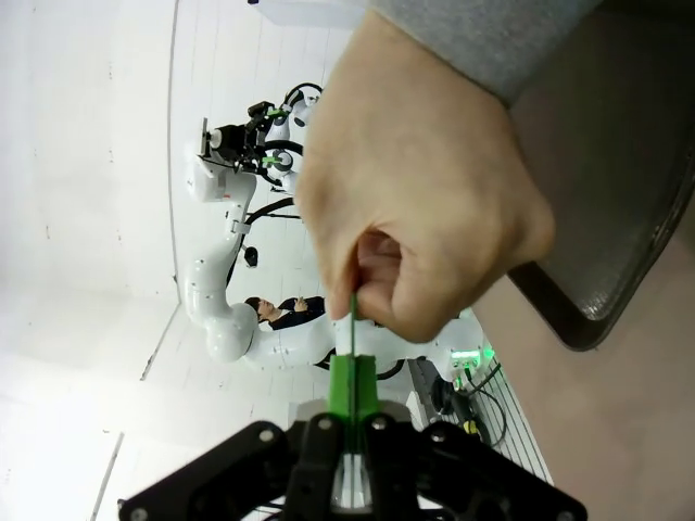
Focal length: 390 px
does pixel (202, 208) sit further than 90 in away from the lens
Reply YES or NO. YES
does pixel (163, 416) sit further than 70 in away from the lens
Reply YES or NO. YES
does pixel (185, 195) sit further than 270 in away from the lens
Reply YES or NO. NO
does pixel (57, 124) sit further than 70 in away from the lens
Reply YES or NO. YES
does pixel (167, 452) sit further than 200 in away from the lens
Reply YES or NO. NO
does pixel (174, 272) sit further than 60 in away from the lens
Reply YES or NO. YES
